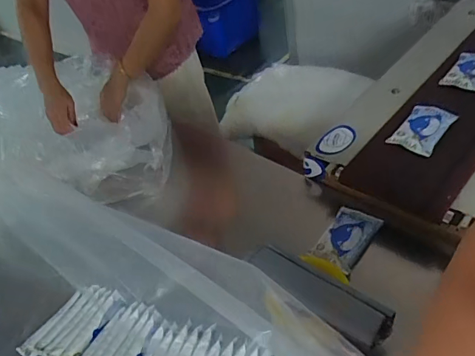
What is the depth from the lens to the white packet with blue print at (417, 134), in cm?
83.8
